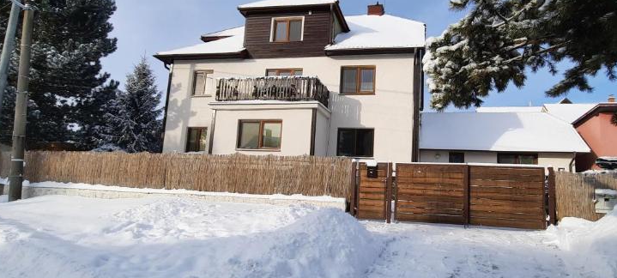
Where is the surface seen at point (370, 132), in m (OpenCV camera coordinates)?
(2.77, -0.29, 16.02)

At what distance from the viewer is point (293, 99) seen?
15625mm

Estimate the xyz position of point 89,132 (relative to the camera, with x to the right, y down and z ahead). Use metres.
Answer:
(-14.45, -0.43, 26.23)

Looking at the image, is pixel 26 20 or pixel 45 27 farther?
pixel 45 27

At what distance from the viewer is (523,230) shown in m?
8.70

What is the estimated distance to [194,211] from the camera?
863 cm

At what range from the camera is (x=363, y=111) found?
53.2 feet

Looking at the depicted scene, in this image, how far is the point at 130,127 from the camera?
2504cm

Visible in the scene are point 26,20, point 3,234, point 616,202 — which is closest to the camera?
point 3,234

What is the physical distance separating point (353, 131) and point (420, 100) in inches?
188

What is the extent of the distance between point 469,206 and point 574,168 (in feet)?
45.1

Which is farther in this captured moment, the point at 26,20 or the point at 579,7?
the point at 26,20

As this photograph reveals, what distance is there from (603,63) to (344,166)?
7.68 m

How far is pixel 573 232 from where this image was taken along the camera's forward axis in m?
7.02

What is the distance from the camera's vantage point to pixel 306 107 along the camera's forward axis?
50.3 feet

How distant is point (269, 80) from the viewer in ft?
53.7

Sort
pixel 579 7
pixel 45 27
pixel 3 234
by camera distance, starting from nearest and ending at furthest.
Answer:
pixel 579 7
pixel 3 234
pixel 45 27

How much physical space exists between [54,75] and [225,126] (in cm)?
1376

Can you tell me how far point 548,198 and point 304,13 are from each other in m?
13.6

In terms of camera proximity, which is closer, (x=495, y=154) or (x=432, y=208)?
(x=432, y=208)

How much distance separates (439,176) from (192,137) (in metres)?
12.8

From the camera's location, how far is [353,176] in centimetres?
1043

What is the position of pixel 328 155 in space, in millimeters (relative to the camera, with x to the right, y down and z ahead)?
(940, 741, 16364)
